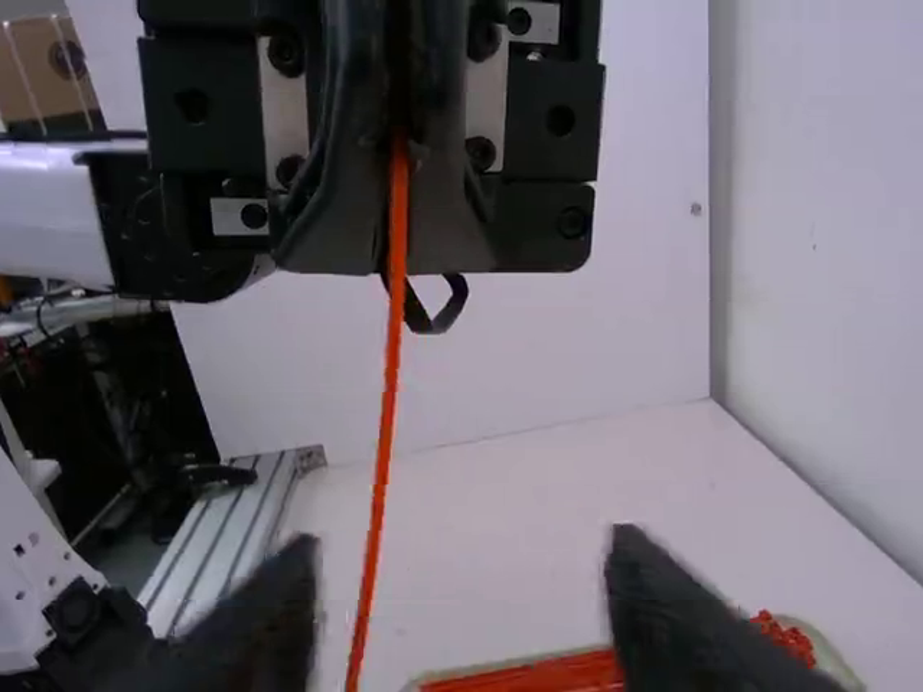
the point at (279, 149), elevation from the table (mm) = 455
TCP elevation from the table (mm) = 387
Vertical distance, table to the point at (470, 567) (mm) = 0
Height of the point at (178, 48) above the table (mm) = 477
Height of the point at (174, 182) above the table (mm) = 452
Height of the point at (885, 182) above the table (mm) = 351
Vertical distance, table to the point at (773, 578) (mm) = 0
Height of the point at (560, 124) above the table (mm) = 451
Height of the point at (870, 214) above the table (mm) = 319
